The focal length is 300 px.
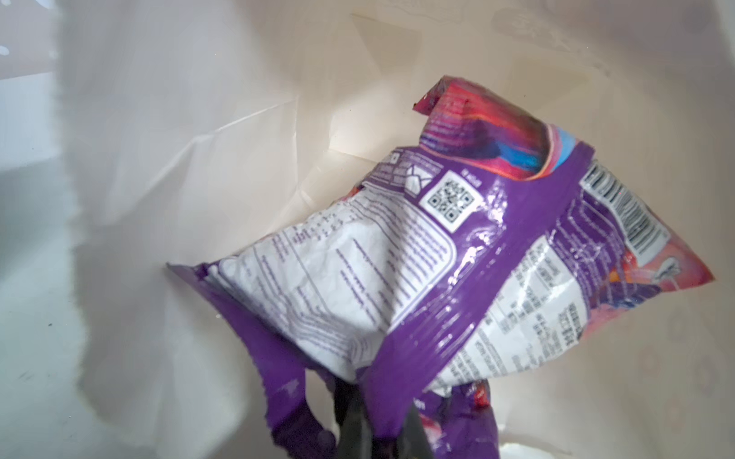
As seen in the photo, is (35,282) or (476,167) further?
(35,282)

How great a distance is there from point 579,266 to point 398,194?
55mm

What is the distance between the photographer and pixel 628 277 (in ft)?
0.277

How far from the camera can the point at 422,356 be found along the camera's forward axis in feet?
0.266

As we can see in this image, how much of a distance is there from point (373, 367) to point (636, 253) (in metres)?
0.081

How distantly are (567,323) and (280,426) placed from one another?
89 millimetres

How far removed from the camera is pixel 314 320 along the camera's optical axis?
90 millimetres

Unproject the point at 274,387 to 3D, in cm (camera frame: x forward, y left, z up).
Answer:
(9.1, 2.7, -4.3)

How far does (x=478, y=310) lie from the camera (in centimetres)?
8.5

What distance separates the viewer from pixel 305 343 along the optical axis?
0.301 feet

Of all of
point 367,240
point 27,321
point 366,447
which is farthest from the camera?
point 27,321

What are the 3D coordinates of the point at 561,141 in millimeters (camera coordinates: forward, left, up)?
(92, -60, 26)

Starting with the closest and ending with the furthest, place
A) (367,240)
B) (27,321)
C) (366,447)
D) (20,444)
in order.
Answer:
(366,447) < (367,240) < (20,444) < (27,321)

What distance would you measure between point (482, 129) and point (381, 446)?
3.36 inches

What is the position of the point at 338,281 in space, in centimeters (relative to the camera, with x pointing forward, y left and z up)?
(9.2, 0.9, -1.5)

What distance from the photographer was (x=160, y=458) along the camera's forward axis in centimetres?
14.5

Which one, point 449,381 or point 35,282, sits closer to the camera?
point 449,381

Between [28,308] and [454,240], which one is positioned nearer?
[454,240]

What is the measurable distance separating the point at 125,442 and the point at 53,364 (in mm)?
57

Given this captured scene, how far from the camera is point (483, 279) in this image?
0.280 feet

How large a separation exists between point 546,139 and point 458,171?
3.1 centimetres

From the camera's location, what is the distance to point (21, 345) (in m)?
0.165

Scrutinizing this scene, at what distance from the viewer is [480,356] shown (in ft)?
0.283
